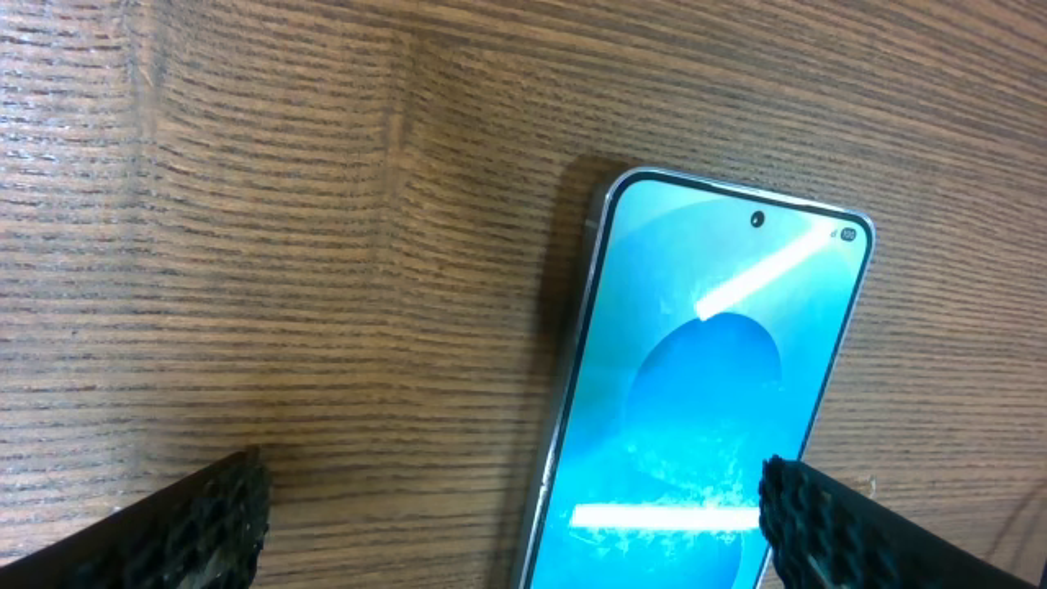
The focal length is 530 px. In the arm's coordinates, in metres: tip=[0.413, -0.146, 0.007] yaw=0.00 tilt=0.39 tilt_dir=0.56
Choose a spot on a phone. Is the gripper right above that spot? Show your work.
Phone: pixel (725, 270)
Spot straight below the gripper: (491, 434)
Gap right in the picture ≈ 0.049 m
Gap up in the picture ≈ 0.034 m
Picture right, in the arm's axes = (cos(yaw), sin(yaw)) = (cos(0.00), sin(0.00)) = (1.000, 0.000)
Picture up, in the arm's axes = (-sin(yaw), cos(yaw)) = (0.000, 1.000)
Move = gap right × picture right + gap up × picture up = 0.049 × (1.000, 0.000) + 0.034 × (0.000, 1.000) = (0.049, 0.034) m
Goal = tip + move = (0.413, -0.146) + (0.049, 0.034) = (0.462, -0.112) m
Length of the move = √(0.049² + 0.034²) = 0.060 m
Lined up (within 0.02 m)? 0.060 ≥ 0.02, so no
